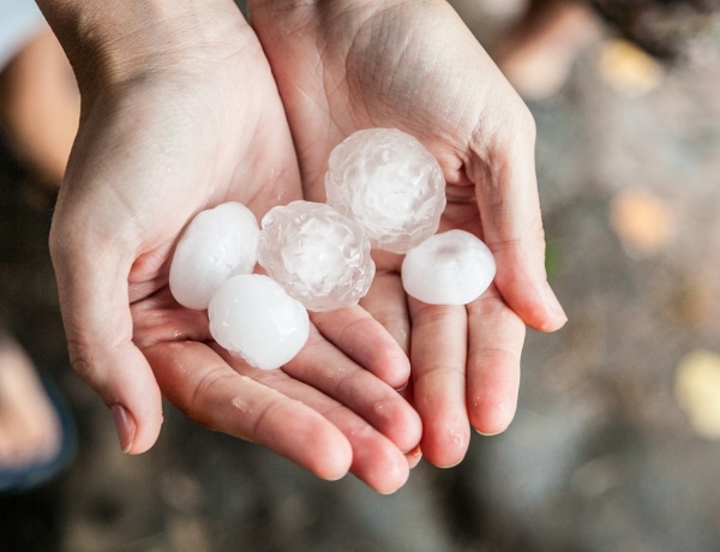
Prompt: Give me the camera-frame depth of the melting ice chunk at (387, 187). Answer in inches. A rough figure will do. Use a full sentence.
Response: The melting ice chunk at (387, 187) is at a depth of 15 in.

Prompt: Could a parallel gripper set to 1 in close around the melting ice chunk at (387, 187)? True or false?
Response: False.

